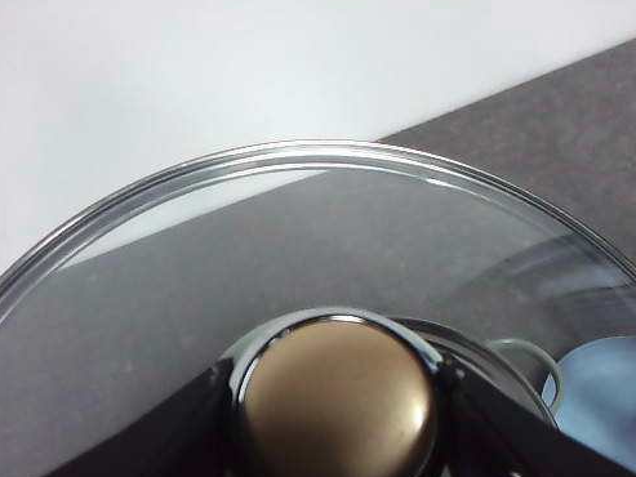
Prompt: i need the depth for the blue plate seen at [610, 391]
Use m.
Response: 0.541 metres

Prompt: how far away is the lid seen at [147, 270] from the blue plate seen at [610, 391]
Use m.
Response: 0.538 metres

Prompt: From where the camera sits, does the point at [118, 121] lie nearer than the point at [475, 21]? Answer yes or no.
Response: yes

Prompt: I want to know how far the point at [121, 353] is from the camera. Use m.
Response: 0.651 metres

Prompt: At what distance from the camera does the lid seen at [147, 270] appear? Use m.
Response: 0.741 metres

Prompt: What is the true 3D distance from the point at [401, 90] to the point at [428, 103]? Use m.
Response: 0.056 metres

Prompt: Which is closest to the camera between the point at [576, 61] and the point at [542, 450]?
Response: the point at [542, 450]

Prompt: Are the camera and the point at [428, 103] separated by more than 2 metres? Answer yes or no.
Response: no

